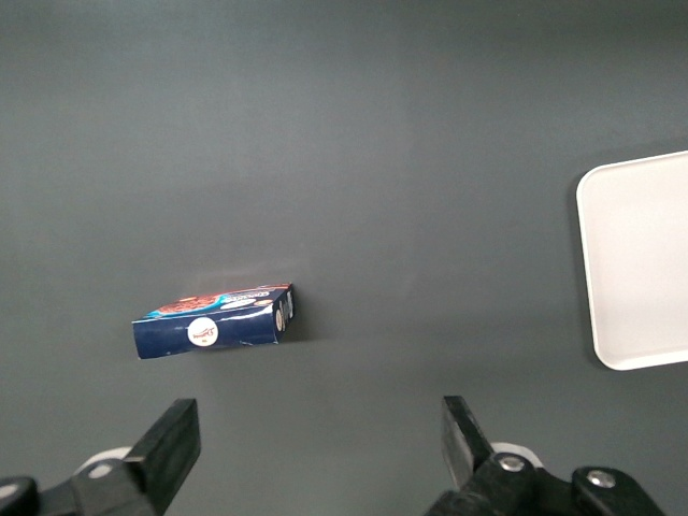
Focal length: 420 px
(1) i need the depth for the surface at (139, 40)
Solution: 479 mm.
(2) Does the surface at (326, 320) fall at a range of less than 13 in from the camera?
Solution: Nope.
